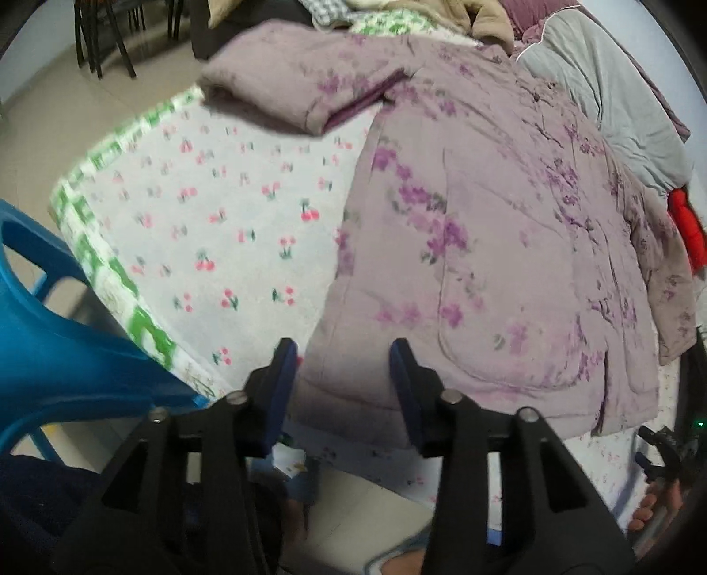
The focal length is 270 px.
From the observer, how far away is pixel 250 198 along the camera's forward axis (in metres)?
0.177

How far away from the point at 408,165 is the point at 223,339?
0.161m

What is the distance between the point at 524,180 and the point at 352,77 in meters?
0.198

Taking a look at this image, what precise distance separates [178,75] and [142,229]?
260 mm

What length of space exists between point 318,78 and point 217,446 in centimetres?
28.8

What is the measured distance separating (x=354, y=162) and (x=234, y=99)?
0.164 meters

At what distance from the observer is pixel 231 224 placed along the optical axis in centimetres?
16.7

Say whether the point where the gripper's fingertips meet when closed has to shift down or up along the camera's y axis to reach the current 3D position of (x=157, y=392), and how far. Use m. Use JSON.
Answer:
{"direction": "down", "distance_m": 0.120}

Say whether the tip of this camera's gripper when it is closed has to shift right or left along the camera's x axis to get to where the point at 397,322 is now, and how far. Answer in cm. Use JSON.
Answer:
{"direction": "right", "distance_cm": 2.7}

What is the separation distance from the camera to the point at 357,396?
0.393 ft

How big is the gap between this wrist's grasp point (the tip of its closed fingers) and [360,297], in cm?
2.8

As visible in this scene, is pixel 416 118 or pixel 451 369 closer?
pixel 451 369

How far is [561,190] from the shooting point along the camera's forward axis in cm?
24.5

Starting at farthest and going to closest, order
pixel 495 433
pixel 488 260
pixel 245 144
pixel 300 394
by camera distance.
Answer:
pixel 245 144
pixel 488 260
pixel 300 394
pixel 495 433

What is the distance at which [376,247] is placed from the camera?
14.4cm

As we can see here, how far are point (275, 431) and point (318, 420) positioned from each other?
5.4cm

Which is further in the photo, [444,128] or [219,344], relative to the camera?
[444,128]

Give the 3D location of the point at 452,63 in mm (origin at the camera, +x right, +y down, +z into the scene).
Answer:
(169, -336, 294)

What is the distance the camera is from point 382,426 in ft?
0.388

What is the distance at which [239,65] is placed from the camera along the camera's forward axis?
7.34 inches

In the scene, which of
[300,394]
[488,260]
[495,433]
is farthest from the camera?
[488,260]

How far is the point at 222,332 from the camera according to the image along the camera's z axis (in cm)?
13.9

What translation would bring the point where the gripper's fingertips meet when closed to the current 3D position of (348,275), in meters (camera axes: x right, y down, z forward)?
(0.003, -0.037, 0.007)

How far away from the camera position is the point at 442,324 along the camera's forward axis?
0.134 m

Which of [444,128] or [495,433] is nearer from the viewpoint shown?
[495,433]

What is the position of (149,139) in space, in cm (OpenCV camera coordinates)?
(-18.8, -13.8, 18.8)

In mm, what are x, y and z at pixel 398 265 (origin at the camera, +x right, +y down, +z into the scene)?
(29, -8, 142)
